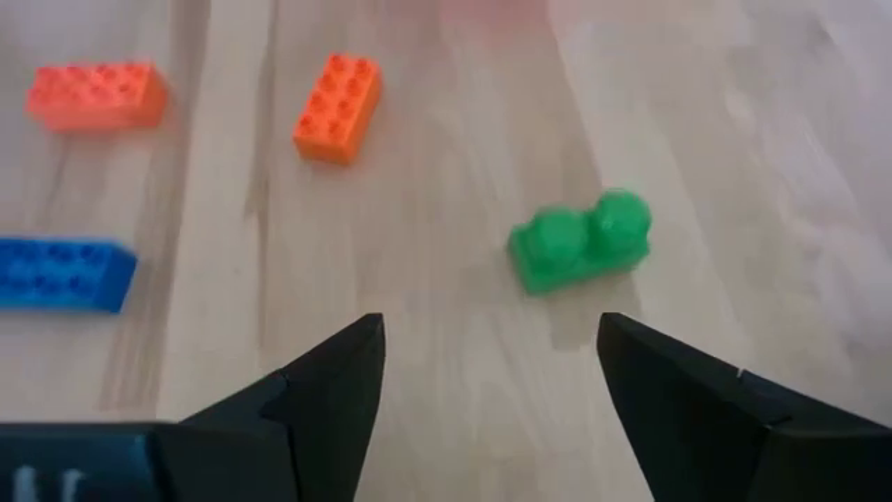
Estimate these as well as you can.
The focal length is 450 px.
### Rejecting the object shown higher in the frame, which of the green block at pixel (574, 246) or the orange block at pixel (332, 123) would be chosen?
the green block

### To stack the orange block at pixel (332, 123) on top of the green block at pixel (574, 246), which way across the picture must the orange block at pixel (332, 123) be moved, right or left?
right

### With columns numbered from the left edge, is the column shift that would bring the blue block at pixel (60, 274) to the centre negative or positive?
positive

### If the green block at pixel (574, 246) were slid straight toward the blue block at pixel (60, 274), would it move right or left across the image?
left

